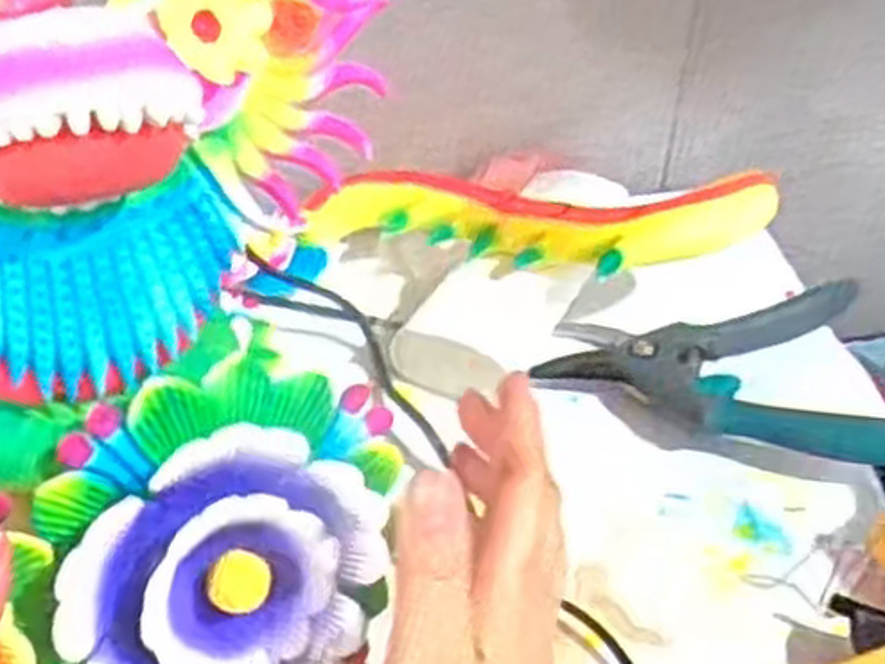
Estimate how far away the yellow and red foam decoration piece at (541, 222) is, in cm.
60.3
